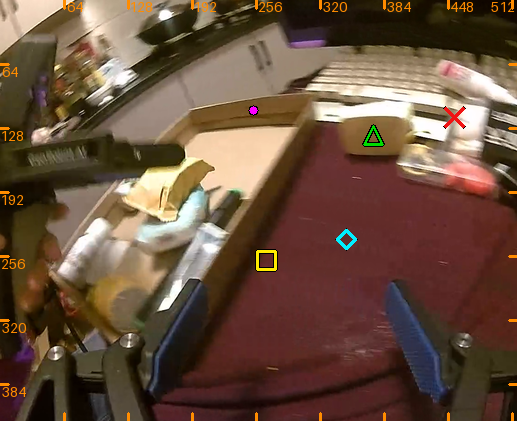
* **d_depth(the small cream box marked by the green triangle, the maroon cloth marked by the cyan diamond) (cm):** 3.5
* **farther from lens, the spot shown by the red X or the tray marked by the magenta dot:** tray marked by the magenta dot
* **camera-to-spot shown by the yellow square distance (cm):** 21.0
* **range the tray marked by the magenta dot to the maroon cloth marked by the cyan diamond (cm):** 22.7
